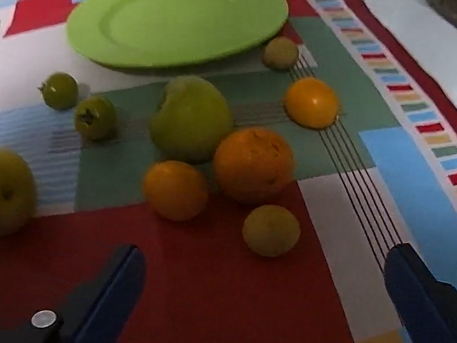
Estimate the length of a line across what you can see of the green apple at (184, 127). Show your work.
Physical size ~ 4.7 cm
Edge pixels: (165, 154), (214, 86)
Apparent size = sqrt((214 - 165)**2 + (154 - 86)**2) = 84 px
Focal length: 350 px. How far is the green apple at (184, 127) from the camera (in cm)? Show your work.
Distance = focal length * physical size / apparent size = 350 * 4.7 / 84 = 19.6 cm
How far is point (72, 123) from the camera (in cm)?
22.7
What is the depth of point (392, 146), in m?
0.234
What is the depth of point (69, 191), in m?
0.188
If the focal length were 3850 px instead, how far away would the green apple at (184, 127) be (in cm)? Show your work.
Distance = focal length * physical size / apparent size = 3850 * 4.7 / 84 = 215.4 cm
